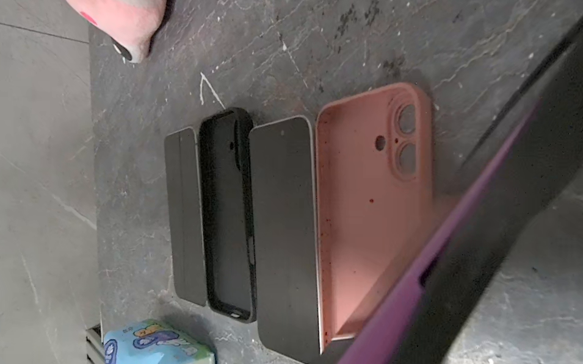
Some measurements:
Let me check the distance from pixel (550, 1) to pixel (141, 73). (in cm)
About 42.6 cm apart.

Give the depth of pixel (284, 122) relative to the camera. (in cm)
Its depth is about 27.3 cm.

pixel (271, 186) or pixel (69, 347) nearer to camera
Pixel (271, 186) is closer.

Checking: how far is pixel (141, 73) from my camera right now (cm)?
About 48.8 cm from the camera.

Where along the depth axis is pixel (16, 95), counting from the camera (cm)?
Pixel (16, 95) sits about 67.3 cm away.

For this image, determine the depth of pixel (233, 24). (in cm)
Somewhere near 33.3 cm.

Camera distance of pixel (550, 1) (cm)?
That's 15.2 cm.

